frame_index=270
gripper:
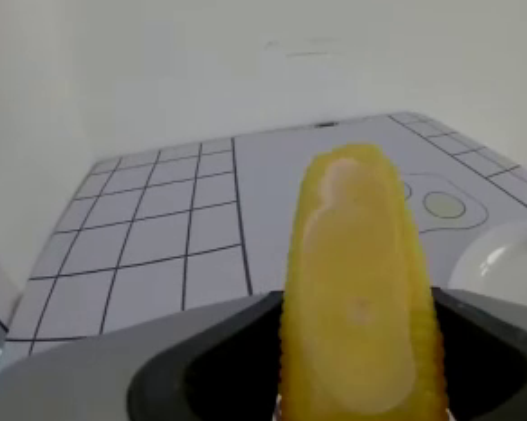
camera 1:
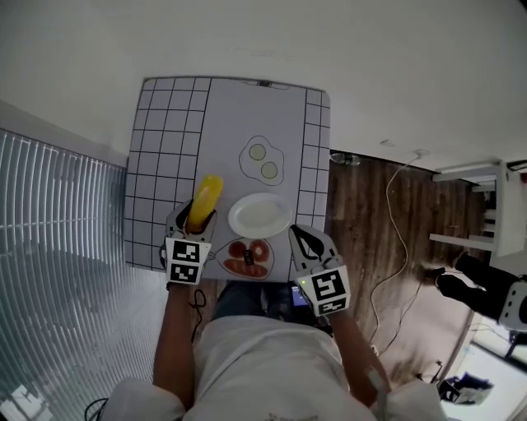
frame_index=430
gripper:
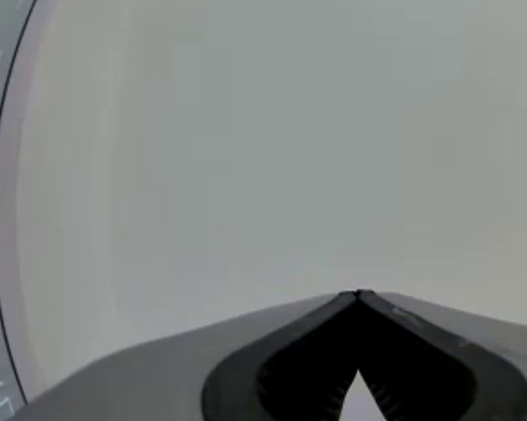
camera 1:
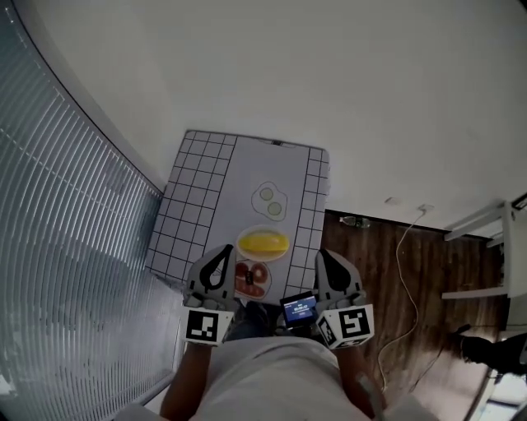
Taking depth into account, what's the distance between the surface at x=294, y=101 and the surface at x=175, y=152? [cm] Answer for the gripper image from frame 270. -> roughly 20.7cm
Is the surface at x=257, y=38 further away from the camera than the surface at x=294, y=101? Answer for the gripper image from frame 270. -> no
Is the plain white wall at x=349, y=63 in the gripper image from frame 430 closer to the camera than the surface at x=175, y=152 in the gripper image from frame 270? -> no
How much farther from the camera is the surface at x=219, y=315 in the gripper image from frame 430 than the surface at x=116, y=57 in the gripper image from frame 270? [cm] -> 21.6cm
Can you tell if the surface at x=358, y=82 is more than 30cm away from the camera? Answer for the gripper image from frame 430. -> yes
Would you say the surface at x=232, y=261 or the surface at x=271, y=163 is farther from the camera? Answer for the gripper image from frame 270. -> the surface at x=271, y=163
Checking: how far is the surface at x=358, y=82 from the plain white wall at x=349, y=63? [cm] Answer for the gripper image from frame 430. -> roughly 5.3cm
